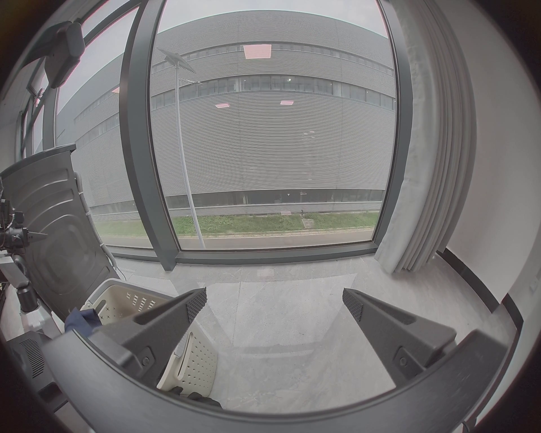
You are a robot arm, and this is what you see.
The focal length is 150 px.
ok so the surface at [337, 98] and the surface at [292, 244], which one is further away from the camera in this shot -> It would be the surface at [292, 244].
Find out if the surface at [325, 281] is farther than 600 millimetres from the camera
True or false? -> true
How far is the surface at [257, 133] from me, looking through this camera? -> Its depth is about 658 millimetres.
Please tell me whether the surface at [321, 274] or the surface at [252, 349] is farther from the camera. -> I think the surface at [321, 274].
Guess how far the surface at [241, 244] is from the lens. -> Depth: 933 millimetres.
